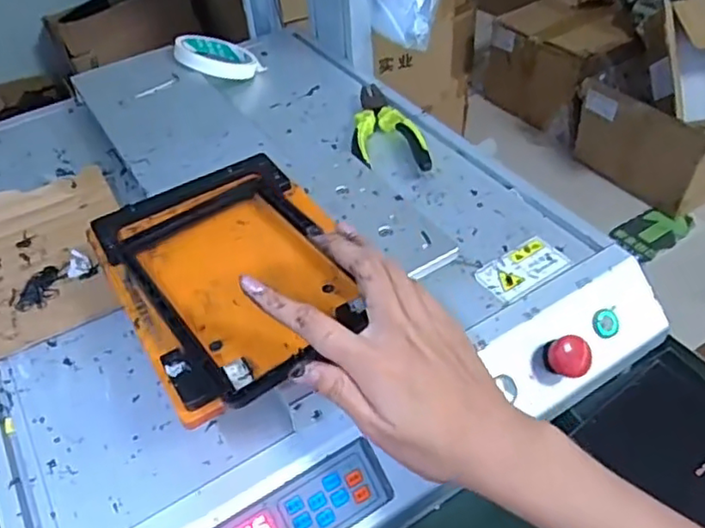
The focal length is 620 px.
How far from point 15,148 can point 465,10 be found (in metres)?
1.825

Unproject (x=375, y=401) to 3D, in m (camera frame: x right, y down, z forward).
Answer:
(0.012, 0.072, 0.326)

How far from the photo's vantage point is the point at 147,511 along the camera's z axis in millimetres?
357

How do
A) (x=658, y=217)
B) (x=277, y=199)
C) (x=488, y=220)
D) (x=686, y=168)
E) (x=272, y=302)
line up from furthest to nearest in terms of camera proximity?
(x=658, y=217) > (x=686, y=168) > (x=488, y=220) > (x=277, y=199) > (x=272, y=302)

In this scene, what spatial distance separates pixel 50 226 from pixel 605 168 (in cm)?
166.9

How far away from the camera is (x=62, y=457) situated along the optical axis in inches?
15.11

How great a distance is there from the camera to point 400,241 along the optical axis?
0.442m

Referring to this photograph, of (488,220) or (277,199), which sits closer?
(277,199)

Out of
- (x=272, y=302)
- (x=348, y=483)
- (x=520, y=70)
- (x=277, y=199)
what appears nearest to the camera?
(x=272, y=302)

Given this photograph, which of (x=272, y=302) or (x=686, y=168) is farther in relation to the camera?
(x=686, y=168)

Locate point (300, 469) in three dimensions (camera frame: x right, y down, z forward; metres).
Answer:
(-0.031, 0.124, 0.372)

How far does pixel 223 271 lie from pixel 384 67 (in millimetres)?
1319

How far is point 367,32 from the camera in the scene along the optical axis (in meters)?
0.710

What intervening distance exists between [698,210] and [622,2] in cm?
76.6

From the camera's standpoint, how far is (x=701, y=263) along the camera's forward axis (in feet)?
5.468

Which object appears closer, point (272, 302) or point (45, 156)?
point (272, 302)

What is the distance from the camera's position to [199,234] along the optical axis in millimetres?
447

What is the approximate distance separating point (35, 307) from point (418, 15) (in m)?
0.469

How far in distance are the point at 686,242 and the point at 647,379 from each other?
1.407 m

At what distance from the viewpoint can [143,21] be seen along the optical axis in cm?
187.1

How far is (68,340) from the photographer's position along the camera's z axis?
44.9 cm

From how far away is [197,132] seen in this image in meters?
0.576

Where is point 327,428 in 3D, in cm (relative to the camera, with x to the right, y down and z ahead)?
(-1.5, 10.2, 38.4)
